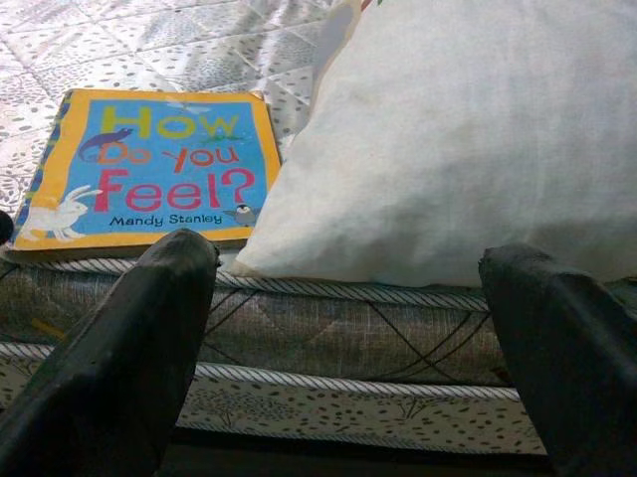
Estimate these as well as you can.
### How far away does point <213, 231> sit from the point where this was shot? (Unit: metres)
It's 0.266 metres away.

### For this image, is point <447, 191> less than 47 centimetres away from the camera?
Yes

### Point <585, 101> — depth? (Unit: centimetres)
About 17.5 centimetres.

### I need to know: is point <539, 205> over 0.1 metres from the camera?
Yes

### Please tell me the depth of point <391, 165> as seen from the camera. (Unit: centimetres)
19.8 centimetres, roughly.

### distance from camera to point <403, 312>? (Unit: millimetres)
It's roughly 246 millimetres from the lens.

